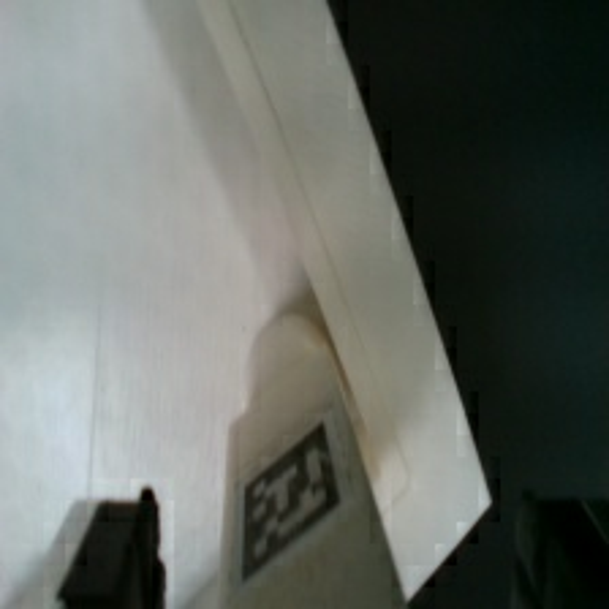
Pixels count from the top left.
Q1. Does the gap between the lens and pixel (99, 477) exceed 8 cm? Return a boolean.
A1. True

